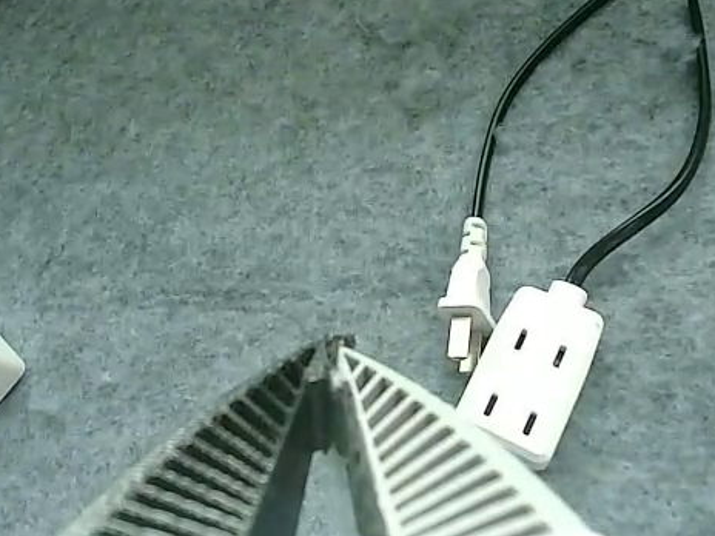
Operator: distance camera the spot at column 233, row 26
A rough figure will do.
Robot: 31 centimeters
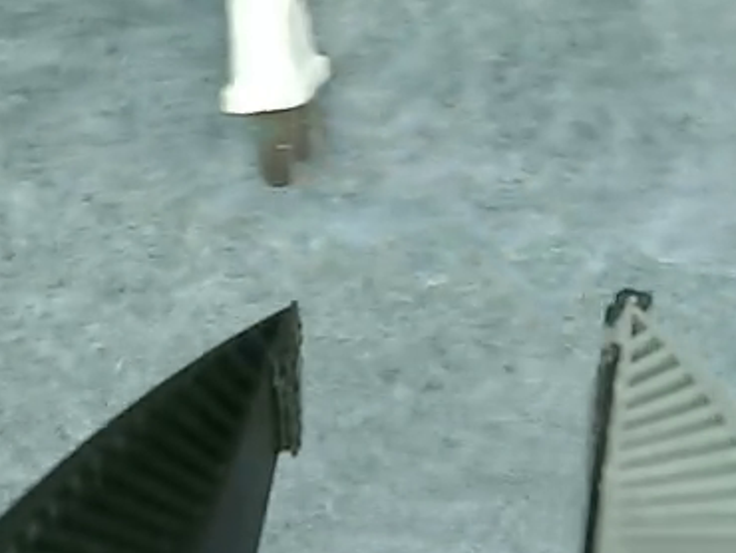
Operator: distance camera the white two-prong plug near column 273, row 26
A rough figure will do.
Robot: 14 centimeters
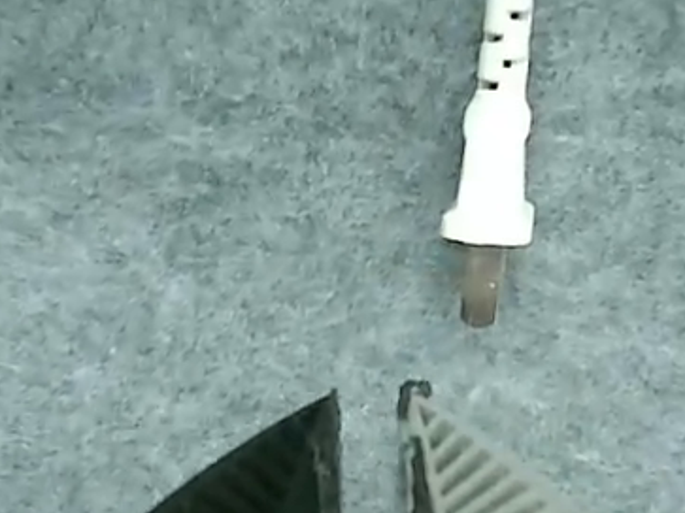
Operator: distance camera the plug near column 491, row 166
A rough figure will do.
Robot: 13 centimeters
